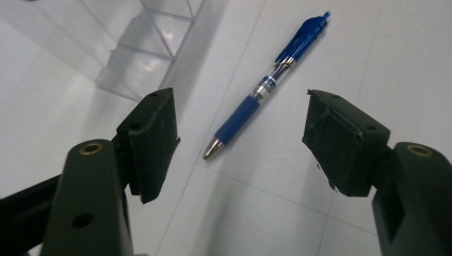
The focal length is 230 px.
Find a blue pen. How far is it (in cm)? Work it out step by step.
Pixel: (311, 29)
Edge pixels: (205, 158), (321, 17)
Apparent span = √((321 - 205)² + (158 - 17)²) = 183 px
Actual span ≈ 14.1 cm
Distance = focal length · actual span / apparent span = 230 · 14.1 / 183 = 17.7 cm
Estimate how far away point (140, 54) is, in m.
0.196
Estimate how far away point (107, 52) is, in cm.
20.1
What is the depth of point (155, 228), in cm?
15.4
